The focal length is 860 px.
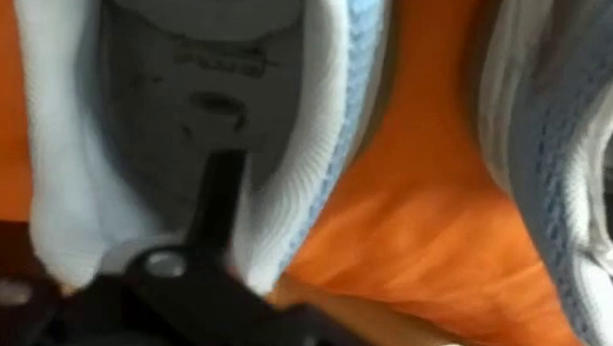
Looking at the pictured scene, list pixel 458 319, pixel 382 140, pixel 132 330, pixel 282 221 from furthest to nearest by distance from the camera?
pixel 458 319
pixel 382 140
pixel 282 221
pixel 132 330

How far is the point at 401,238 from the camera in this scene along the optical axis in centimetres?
29.9

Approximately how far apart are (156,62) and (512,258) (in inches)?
6.26

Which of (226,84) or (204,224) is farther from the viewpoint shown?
(226,84)

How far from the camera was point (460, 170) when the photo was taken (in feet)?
0.913

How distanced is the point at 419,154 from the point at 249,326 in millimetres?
186

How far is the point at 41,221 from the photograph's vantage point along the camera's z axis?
186 millimetres

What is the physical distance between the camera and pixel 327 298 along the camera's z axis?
1.206 ft

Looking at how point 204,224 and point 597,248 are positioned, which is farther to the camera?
point 597,248

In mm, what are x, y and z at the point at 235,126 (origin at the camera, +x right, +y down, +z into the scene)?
(-15, -10, 188)

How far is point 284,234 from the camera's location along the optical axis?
0.178m

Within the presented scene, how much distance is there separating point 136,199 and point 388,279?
147 mm

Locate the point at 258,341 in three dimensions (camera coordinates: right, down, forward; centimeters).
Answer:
(-0.5, 1.8, 9.4)

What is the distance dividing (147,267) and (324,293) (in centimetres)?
25.3

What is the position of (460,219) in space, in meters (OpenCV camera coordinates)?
(0.051, 0.015, 0.288)

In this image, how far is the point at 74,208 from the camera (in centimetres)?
18.5

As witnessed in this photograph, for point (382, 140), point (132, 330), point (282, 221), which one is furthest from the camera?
point (382, 140)

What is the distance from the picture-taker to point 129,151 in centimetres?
19.7

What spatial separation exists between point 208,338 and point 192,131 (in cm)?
9.7

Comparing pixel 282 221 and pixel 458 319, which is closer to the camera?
pixel 282 221

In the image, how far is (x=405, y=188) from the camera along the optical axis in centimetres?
28.7

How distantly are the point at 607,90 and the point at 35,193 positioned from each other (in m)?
0.120

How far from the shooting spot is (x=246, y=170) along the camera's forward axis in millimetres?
149
